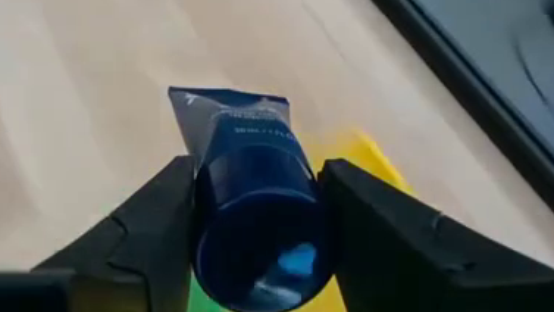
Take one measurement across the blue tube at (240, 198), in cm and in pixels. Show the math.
Real size ≈ 2.3 cm
Edge pixels: (195, 205), (316, 187)
Size in pixels = √((316 − 195)² + (205 − 187)²) = 122 px
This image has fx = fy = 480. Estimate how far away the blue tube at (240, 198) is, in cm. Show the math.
Depth = focal length × real size ÷ size in pixels = 480 × 2.3 ÷ 122 = 9.0 cm
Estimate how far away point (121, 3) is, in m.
0.336
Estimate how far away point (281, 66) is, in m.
0.341
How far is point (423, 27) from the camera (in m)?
0.379
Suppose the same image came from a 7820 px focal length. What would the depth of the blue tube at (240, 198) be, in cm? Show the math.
Depth = focal length × real size ÷ size in pixels = 7820 × 2.3 ÷ 122 = 147.4 cm
